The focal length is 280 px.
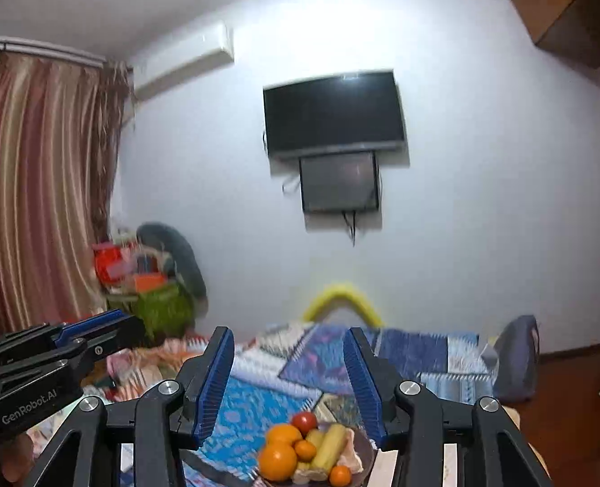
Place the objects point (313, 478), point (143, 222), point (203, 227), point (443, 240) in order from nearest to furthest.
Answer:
point (313, 478), point (443, 240), point (203, 227), point (143, 222)

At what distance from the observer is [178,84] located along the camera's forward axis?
5.308 feet

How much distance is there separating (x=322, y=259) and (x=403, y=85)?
1062 mm

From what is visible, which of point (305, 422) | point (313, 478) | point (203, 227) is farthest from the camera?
point (203, 227)

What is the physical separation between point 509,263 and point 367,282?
82.1 centimetres

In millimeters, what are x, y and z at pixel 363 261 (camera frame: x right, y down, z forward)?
(336, 94, 1437)

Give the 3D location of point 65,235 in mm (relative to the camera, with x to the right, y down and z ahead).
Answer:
(-1467, -87, 1294)

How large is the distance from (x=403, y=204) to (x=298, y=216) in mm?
563

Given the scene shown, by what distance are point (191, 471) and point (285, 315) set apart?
1293mm

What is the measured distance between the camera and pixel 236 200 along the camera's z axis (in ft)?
5.242

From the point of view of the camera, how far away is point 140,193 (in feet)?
5.958

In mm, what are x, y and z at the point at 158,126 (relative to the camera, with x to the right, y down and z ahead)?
(-1007, -872, 1706)

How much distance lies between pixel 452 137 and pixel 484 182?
0.280m

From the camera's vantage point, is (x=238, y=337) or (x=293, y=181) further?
(x=238, y=337)

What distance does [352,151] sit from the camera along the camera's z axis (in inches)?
51.93

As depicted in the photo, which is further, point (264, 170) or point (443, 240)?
point (264, 170)

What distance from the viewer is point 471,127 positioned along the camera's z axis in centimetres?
116.3

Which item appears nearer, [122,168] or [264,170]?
[264,170]

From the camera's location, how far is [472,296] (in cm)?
127.6

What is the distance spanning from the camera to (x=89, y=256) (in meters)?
1.432

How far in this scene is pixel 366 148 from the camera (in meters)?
1.288

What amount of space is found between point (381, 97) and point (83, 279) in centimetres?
200.8

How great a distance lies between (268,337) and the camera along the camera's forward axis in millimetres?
754
